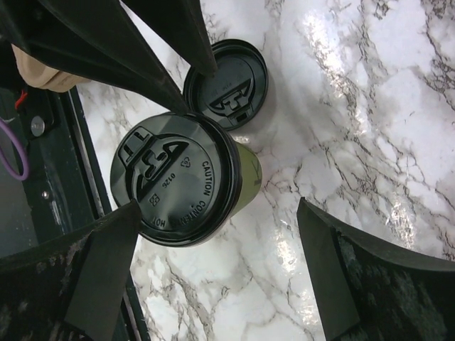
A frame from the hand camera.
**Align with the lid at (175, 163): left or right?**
left

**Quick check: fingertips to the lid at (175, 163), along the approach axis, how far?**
3.6 centimetres

